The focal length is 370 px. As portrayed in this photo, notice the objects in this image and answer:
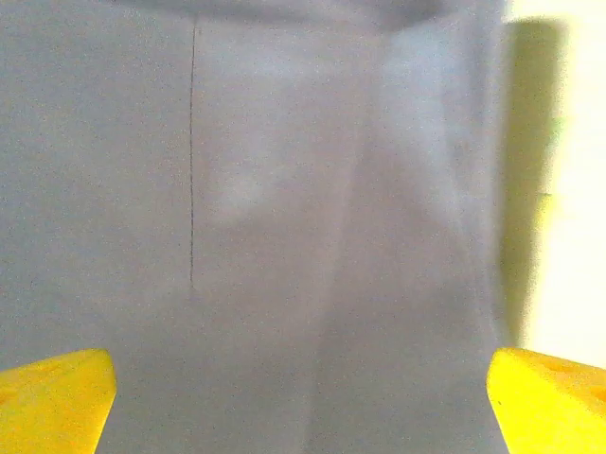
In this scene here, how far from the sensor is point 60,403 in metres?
0.074

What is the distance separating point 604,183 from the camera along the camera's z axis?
170 mm

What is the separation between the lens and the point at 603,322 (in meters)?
0.180

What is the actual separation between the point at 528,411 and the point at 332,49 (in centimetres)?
14.4

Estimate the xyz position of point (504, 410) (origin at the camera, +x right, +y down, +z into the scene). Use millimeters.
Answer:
(49, 44, 88)

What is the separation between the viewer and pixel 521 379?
0.264 feet

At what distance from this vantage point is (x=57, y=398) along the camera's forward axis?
73mm

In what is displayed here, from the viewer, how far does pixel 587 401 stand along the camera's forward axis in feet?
0.211

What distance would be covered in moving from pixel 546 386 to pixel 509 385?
0.043 ft

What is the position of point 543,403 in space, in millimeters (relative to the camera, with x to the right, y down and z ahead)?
(49, 35, 74)

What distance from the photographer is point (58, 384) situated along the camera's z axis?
73 mm

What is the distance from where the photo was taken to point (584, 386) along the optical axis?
0.070m
